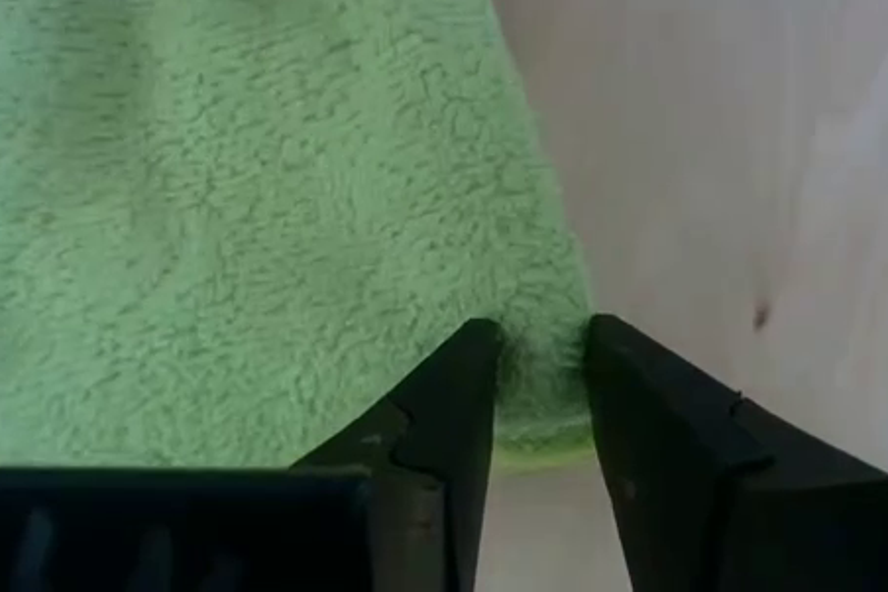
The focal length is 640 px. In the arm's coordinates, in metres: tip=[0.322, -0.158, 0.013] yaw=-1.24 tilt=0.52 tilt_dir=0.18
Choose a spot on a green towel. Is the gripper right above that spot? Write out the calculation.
Green towel: pixel (201, 187)
Where the gripper would land: (533, 356)
Offset right in the image ≈ -0.060 m
Offset up in the image ≈ 0.030 m
Image right, in the arm's axes = (cos(yaw), sin(yaw)) = (cos(-1.24), sin(-1.24)) = (0.325, -0.946)
Image up, in the arm's axes = (-sin(yaw), cos(yaw)) = (0.946, 0.325)
Move = offset right × image right + offset up × image up = -0.060 × (0.325, -0.946) + 0.030 × (0.946, 0.325) = (0.009, 0.067) m
New position = tip + move = (0.322, -0.158) + (0.009, 0.067) = (0.331, -0.091) m
Distance to move = √(0.009² + 0.067²) = 0.068 m
Lined up (within 0.02 m)? 0.068 ≥ 0.02, so no
